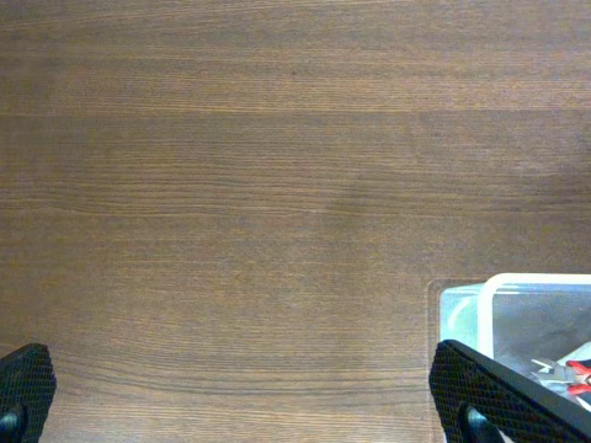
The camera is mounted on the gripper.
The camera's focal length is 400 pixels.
Query: TCP to the pliers at (x=573, y=374), side/vertical/depth components? Give it in inches. Roughly is fine. Write numbers in words.
Result: Right: eleven inches, down: seven inches and forward: seven inches.
